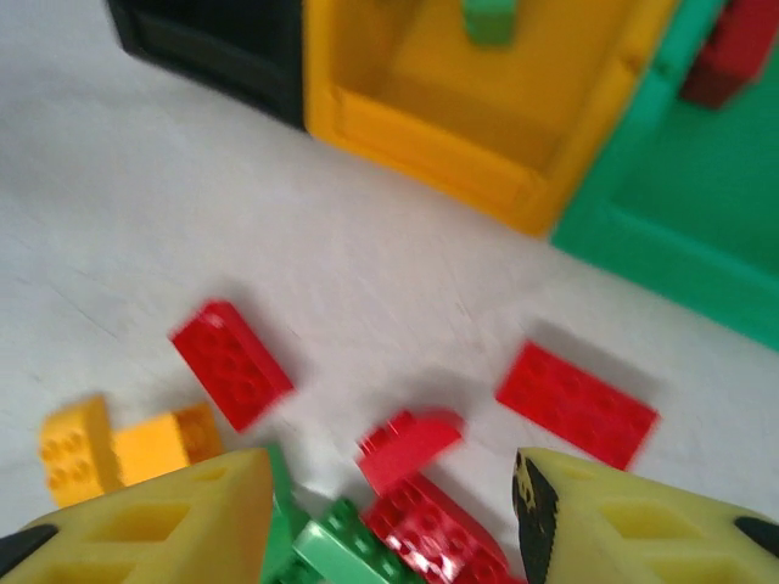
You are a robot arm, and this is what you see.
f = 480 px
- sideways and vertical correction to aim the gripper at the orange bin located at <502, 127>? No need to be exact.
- Right: 56 millimetres and up: 42 millimetres
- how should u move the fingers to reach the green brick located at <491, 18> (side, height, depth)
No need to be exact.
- Right: 47 millimetres, up: 90 millimetres and forward: 184 millimetres
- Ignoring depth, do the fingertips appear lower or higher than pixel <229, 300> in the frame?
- Lower
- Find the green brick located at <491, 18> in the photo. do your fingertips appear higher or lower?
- Lower
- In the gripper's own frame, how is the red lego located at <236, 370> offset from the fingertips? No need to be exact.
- Left: 77 millimetres, down: 69 millimetres and forward: 132 millimetres
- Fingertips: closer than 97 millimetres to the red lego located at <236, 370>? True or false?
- False
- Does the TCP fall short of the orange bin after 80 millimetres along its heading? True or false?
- True
